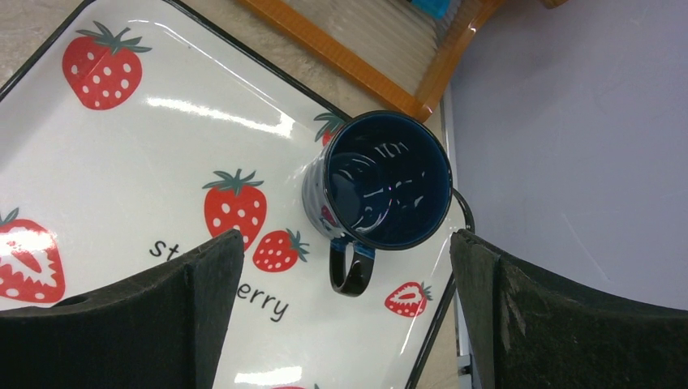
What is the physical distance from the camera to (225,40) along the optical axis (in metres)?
0.27

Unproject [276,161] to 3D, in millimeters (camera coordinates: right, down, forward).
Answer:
(-60, -31, 283)

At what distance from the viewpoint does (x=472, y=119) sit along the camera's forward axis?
37.2 centimetres

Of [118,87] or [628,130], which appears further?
[118,87]

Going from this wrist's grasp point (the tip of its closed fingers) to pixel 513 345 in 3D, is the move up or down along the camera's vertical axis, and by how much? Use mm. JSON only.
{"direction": "down", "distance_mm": 24}

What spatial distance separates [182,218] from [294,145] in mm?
102

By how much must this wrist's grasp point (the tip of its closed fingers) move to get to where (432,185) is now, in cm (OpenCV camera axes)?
(5.9, -2.5, 9.7)

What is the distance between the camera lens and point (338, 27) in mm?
316

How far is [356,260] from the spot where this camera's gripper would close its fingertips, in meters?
0.07

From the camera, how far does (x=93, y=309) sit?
66 millimetres

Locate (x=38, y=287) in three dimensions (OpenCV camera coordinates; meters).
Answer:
(-0.198, 0.055, 0.221)

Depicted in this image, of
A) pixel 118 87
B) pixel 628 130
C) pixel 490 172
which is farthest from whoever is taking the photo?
pixel 490 172

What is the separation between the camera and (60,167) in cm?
23.2

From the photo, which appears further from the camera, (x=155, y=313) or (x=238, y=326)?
(x=238, y=326)

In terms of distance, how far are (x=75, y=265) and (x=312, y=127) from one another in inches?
7.61

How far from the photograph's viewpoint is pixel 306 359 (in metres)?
0.28

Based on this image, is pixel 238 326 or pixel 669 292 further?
pixel 238 326

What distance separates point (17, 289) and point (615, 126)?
40.2 cm

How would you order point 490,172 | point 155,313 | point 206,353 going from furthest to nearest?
1. point 490,172
2. point 206,353
3. point 155,313

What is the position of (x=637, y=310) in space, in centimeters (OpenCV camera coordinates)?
(5.2, 2.0, 6.3)

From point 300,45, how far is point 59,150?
0.640 ft

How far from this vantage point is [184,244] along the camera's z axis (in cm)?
25.4

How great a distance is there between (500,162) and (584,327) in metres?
0.29

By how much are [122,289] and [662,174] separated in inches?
10.86

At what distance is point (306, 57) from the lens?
30.5 cm

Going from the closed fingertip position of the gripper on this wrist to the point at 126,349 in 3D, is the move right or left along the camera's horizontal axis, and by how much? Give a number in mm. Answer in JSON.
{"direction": "left", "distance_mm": 45}

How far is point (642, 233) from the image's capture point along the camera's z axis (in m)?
0.22
